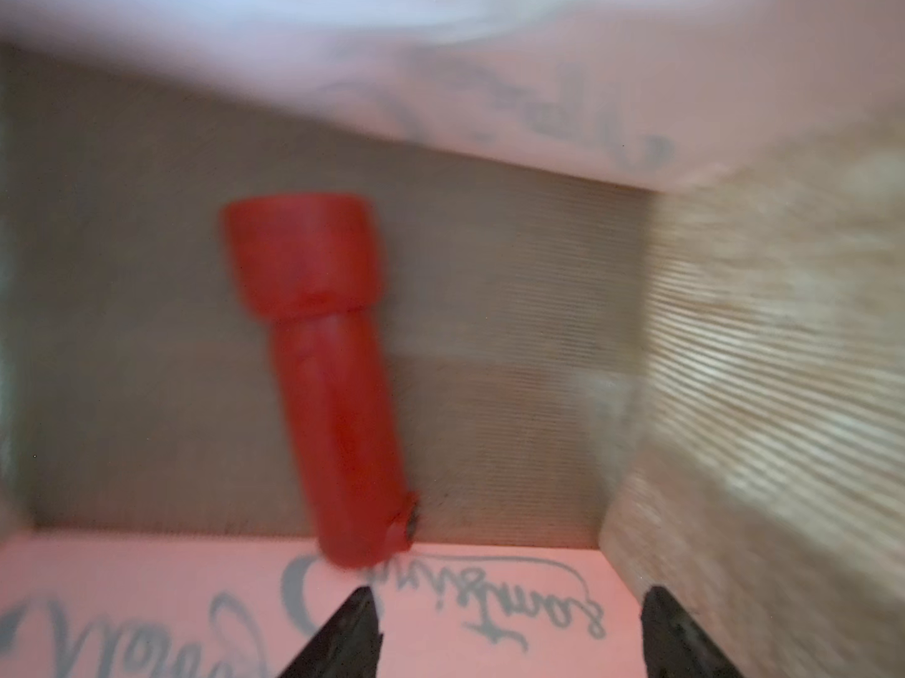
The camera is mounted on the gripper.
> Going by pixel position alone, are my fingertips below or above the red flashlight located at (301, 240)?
Below.
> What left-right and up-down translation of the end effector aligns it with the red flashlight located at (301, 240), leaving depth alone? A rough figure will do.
7 cm left / 6 cm up.
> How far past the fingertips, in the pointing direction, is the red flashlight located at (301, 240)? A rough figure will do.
7 cm.
